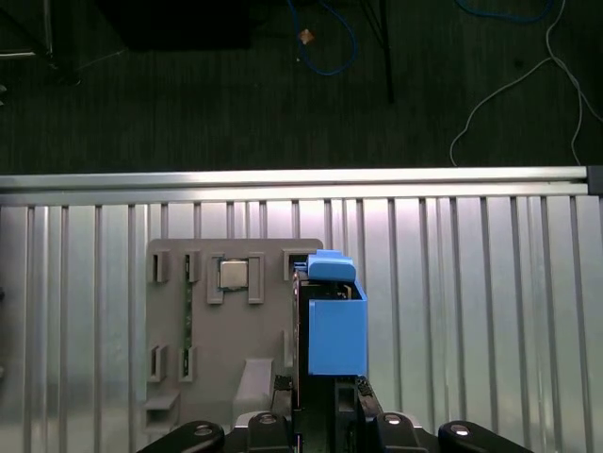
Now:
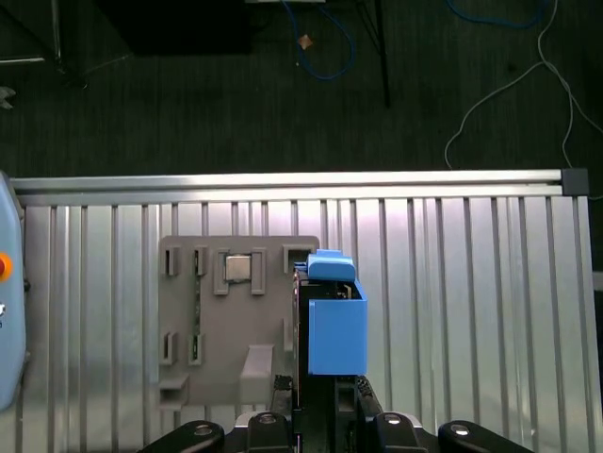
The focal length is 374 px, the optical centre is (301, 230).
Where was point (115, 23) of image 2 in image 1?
[108, 16]
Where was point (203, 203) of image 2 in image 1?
[196, 203]
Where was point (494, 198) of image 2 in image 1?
[513, 197]
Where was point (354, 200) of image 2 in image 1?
[361, 200]
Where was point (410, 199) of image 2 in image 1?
[422, 199]
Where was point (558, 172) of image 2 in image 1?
[583, 169]
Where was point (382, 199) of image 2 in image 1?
[391, 199]
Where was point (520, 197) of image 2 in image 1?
[542, 196]
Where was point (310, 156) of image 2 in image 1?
[311, 154]
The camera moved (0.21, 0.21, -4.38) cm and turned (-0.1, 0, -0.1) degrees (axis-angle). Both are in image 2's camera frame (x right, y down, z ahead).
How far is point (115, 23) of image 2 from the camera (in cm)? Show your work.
Same point in image 1: (108, 16)
Lens distortion: small
Corrected for the turn = (108, 16) rotated by (0.1, 0, 0.1) degrees = (108, 15)
Parallax in y = 15 - 23 = -8 px, too small to triangulate
Depth by eye ≈ 114.7 cm
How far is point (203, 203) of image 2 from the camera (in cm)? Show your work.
Same point in image 1: (196, 203)
Lens distortion: small
Corrected for the turn = (196, 203) rotated by (0.1, 0, 0.1) degrees = (196, 202)
Parallax in x = 196 - 203 = -7 px, too small to triangulate
Depth by eye ≈ 49.5 cm
